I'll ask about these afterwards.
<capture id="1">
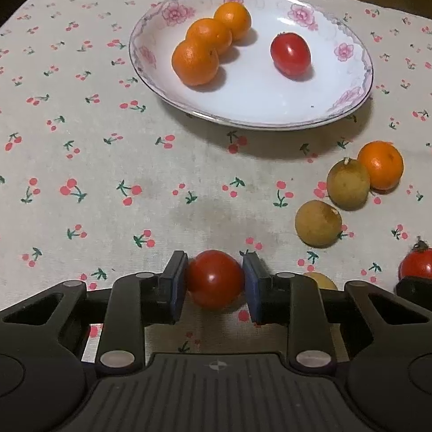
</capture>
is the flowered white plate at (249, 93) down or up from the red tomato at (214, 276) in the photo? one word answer up
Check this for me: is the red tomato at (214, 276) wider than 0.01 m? yes
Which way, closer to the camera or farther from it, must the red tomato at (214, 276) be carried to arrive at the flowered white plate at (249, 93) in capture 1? farther
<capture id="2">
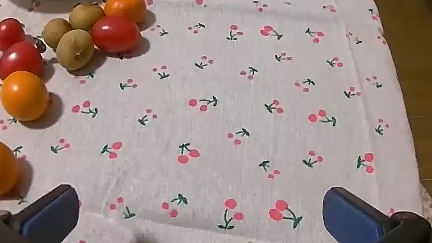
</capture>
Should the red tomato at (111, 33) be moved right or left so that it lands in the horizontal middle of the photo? right
